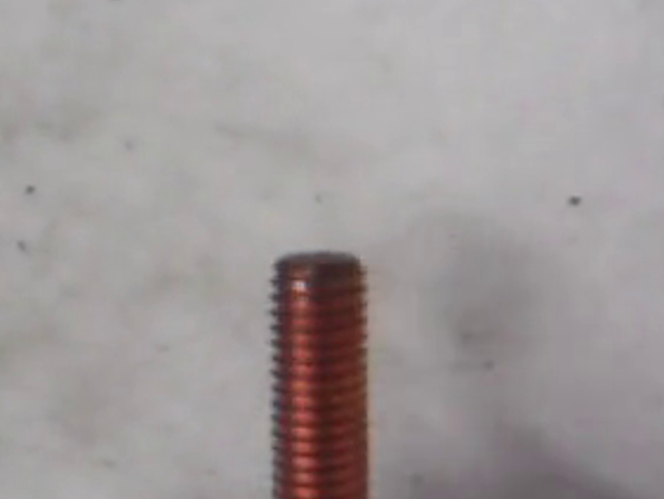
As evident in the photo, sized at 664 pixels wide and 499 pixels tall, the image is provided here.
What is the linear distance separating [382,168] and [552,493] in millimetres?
43

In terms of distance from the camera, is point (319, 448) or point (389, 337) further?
point (389, 337)

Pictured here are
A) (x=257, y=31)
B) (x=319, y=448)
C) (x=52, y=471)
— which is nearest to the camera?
(x=319, y=448)

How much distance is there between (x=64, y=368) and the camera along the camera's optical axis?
15.6 cm

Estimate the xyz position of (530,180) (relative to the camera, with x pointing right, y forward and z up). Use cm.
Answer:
(2.2, 12.9, 0.8)

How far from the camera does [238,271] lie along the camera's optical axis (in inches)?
5.65

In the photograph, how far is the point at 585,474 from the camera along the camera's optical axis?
13.4 cm

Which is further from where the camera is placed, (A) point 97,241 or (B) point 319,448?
(A) point 97,241

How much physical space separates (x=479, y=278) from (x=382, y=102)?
2.3 centimetres

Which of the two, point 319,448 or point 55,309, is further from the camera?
point 55,309

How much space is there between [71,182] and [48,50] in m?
0.017

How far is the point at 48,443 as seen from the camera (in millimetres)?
159

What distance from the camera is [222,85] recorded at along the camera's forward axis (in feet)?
0.455

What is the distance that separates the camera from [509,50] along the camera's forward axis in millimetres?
126

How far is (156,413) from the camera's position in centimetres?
15.2

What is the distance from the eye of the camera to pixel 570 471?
134 millimetres

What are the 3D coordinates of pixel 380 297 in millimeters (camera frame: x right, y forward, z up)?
(6, 138, -6)

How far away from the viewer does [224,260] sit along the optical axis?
0.144 metres

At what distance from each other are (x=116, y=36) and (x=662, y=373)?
2.98 inches

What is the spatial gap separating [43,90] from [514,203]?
61 mm

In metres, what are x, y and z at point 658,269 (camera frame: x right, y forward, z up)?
(0.035, 0.126, -0.002)

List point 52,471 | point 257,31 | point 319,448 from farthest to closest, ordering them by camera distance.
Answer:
point 52,471 > point 257,31 > point 319,448
